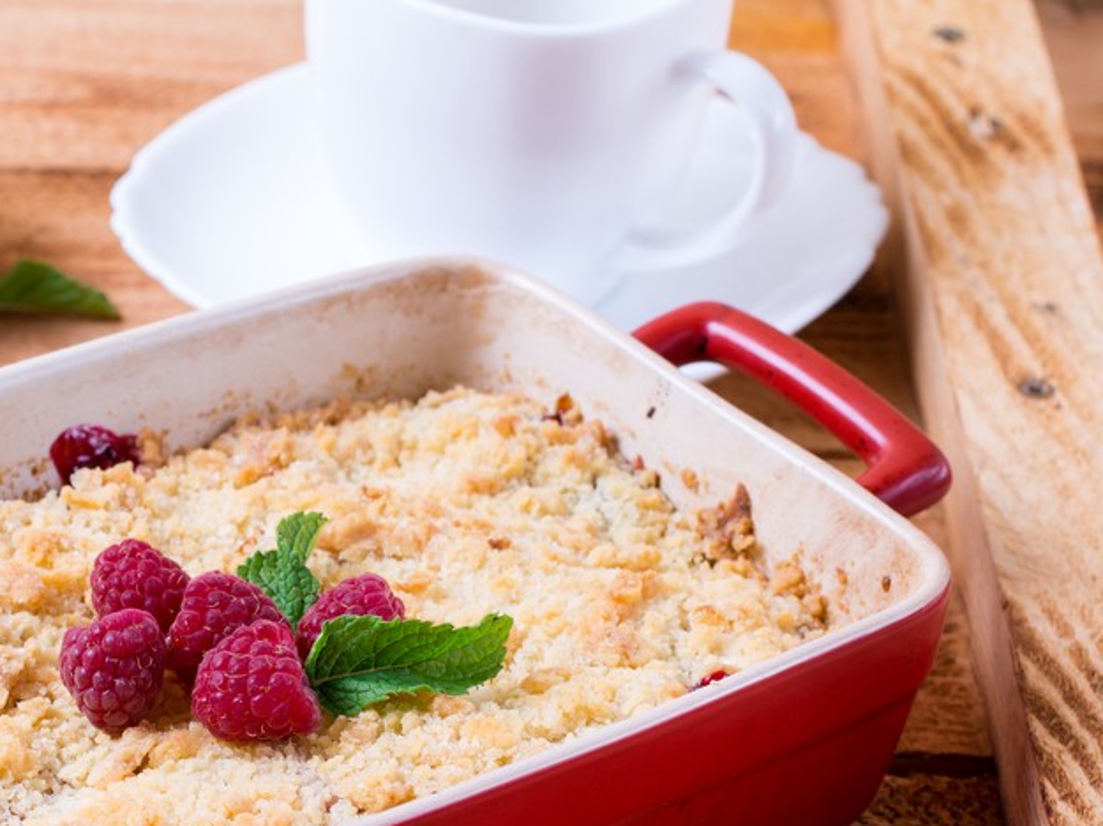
**Question:** Which of these is closer to the viewer: the white saucer or the crumble cake?
**Answer:** The crumble cake.

**Question:** Measure the crumble cake at [82, 812] to the white saucer at [293, 217], straight line.
**Answer:** About 21.1 cm.

**Question:** What's the as-the-crow-flies distance from the point at [232, 763] to the point at [435, 216]?
**Answer:** About 16.8 cm.

**Question:** Work out how far the point at [232, 763] is from the camera's viewpoint.
**Answer:** About 63.0 cm.

**Question:** Give an estimate of the distance between the point at [936, 759] and the point at [569, 380].
**Answer:** About 9.8 cm.

**Question:** If I'm looking through this camera, how far away is the point at [936, 759]?
**Answer:** About 68.8 cm.

**Question:** How far into the scene is the point at [435, 216], counting from the camera?
**Answer:** About 75.6 cm.

